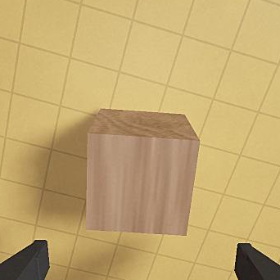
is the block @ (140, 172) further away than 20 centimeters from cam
no
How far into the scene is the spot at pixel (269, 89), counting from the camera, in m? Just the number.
0.192
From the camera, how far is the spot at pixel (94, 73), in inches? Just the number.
7.4
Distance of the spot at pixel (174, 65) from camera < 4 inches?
no
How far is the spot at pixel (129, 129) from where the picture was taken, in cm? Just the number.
15.6
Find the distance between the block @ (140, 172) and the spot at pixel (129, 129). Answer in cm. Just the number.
2.2
